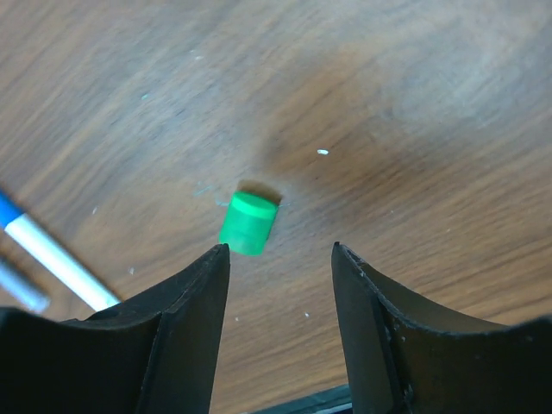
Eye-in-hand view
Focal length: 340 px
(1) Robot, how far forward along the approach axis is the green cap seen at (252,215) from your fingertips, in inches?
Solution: about 1.4 in
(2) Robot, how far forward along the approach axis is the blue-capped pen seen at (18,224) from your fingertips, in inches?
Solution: about 1.9 in
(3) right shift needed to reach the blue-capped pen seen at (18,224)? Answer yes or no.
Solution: no
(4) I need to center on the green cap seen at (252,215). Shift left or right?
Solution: left
